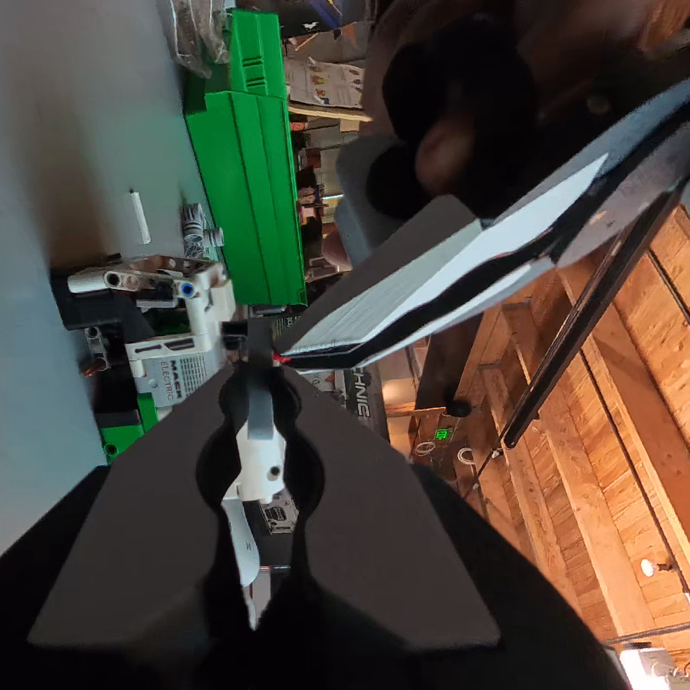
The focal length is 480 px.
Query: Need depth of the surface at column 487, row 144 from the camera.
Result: 14.9 cm
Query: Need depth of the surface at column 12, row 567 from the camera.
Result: 6.2 cm
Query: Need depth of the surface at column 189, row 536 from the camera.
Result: 7.2 cm
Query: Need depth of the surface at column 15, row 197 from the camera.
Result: 18.1 cm
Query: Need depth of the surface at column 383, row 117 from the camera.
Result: 19.0 cm
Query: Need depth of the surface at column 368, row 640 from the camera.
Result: 6.1 cm
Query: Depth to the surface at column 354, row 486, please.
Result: 8.8 cm
